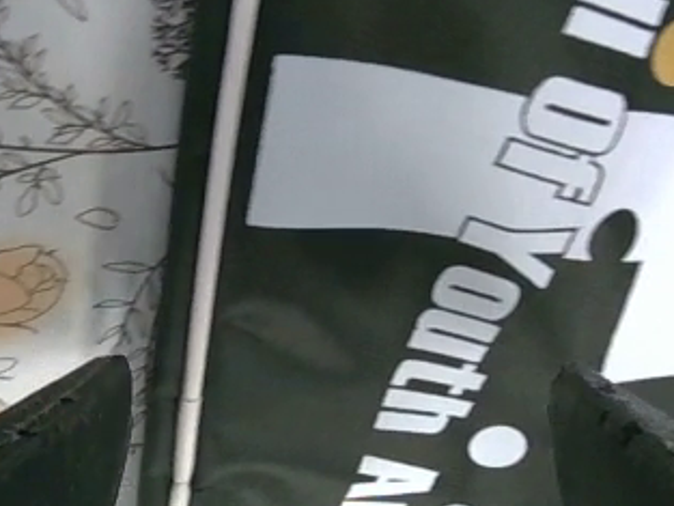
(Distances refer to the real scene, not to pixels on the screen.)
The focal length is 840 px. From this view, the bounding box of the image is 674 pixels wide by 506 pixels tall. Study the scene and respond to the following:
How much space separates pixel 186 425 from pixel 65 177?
4.9 cm

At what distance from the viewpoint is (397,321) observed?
5.92 inches

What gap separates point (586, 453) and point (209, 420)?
0.066 metres

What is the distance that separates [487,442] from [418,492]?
18mm

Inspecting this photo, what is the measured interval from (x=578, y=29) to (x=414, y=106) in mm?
28

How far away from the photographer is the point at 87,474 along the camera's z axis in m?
0.125

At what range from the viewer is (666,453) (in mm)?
98

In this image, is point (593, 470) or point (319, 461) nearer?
point (593, 470)

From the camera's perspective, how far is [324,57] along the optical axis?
0.122 m

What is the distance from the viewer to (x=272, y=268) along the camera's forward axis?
13.9 centimetres

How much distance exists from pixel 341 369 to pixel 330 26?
63 mm

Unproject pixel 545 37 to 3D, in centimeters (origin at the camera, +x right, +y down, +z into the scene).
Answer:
(3.2, -3.3, 12.8)

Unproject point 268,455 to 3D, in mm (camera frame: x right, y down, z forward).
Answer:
(-13, 39, 159)

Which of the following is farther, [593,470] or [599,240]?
[599,240]

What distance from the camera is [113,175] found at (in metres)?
0.143

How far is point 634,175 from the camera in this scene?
0.146 meters

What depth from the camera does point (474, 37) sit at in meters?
0.125

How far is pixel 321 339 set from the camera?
14.8cm

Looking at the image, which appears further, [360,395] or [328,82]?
[360,395]

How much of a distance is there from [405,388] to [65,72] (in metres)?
0.082

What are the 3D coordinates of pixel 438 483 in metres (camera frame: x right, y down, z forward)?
(0.021, 0.049, 0.176)
